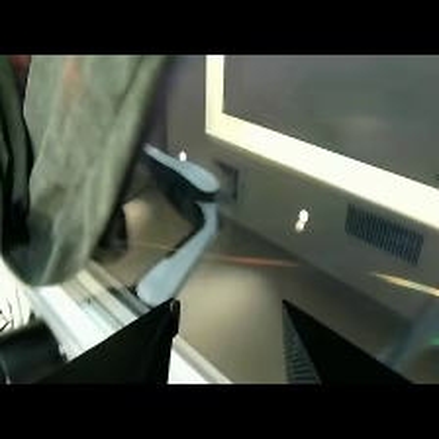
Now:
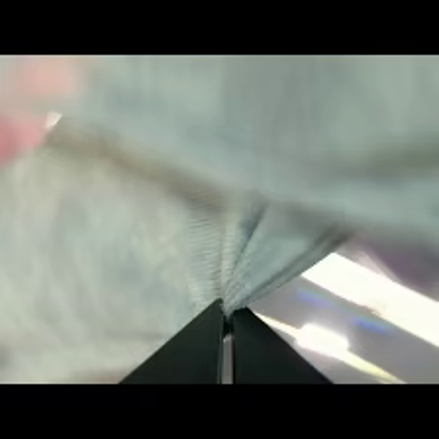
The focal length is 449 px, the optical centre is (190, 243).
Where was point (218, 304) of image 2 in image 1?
on the gripper
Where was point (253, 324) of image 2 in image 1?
on the gripper
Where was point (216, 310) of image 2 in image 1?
on the gripper
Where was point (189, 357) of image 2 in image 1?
on the gripper
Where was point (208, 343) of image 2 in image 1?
on the gripper
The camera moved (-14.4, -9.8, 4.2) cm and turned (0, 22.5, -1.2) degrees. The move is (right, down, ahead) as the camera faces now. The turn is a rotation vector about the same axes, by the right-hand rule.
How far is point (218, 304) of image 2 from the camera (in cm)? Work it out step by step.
Same point in image 1: it moves with the camera, so can't triangulate
Depth by eye ≈ 15.8 cm
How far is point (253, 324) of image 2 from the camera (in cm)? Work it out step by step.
Same point in image 1: it moves with the camera, so can't triangulate
Depth by eye ≈ 14.0 cm
